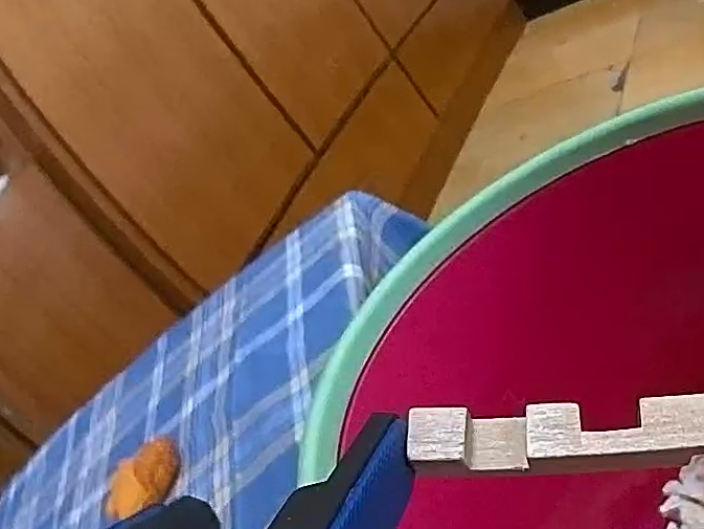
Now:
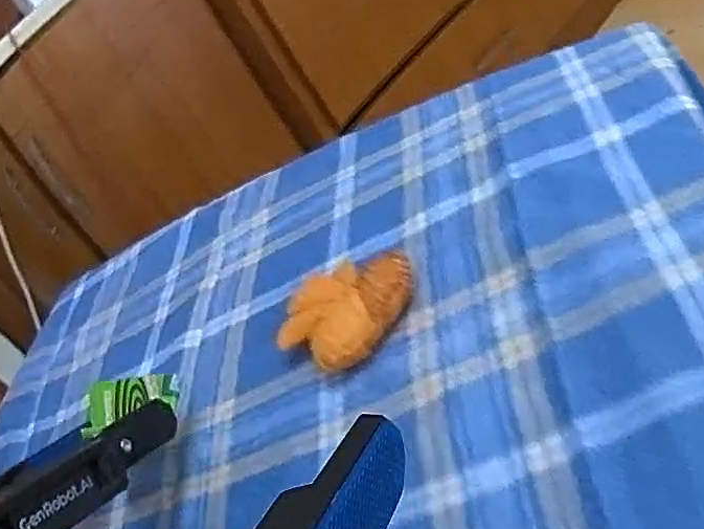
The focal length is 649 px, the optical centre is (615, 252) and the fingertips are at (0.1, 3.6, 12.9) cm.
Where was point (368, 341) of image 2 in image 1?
[148, 505]
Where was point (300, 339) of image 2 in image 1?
[114, 512]
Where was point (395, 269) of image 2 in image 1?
[158, 451]
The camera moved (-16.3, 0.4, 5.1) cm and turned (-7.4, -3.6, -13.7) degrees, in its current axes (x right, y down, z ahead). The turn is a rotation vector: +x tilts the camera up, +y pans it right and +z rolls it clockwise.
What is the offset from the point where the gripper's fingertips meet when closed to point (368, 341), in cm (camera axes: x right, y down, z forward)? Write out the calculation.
Match in image 1: (148, 505)
Lens distortion: too large to triangulate
Depth by eye ~ 24.8 cm
Right of the camera ~ -10.0 cm
Down from the camera ~ 3.6 cm
Offset = (right, down, depth) - fingertips = (-10.0, 3.6, 24.8) - (0.1, 3.6, 12.9) = (-10.1, 0.0, 11.9) cm
Between the fingers? no
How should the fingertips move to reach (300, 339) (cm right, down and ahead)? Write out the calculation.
Match in image 1: (114, 512)
Lens distortion: too large to triangulate
Depth by eye ~ 26.1 cm
Right of the camera ~ -13.9 cm
Down from the camera ~ 3.8 cm
Offset = (right, down, depth) - fingertips = (-13.9, 3.8, 26.1) - (0.1, 3.6, 12.9) = (-14.0, 0.2, 13.2) cm
Between the fingers? no
